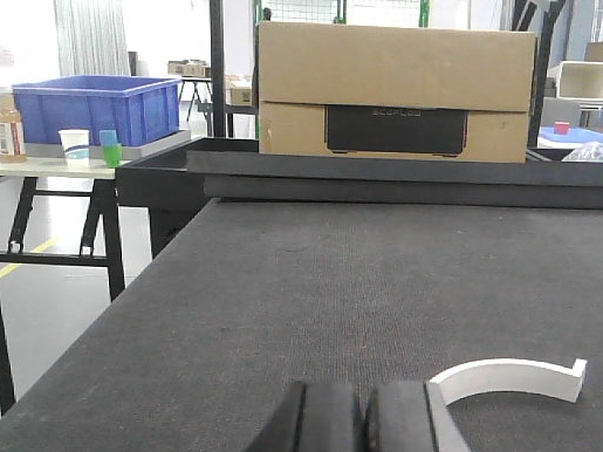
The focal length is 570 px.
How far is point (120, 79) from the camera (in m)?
1.783
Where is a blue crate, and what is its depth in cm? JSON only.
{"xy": [138, 105], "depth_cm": 153.7}
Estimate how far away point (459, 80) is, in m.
0.951
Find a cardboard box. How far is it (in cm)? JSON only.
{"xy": [396, 93], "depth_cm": 95.3}
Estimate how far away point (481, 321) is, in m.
0.552
